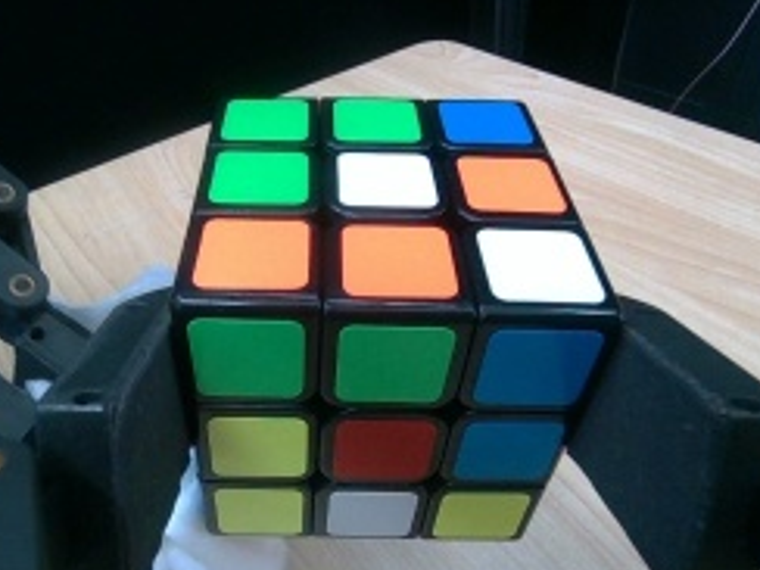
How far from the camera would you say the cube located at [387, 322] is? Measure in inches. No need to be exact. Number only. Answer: 3
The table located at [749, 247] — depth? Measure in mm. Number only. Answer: 316
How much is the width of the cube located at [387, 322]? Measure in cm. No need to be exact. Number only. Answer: 5
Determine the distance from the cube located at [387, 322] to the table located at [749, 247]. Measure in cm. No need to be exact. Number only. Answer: 31
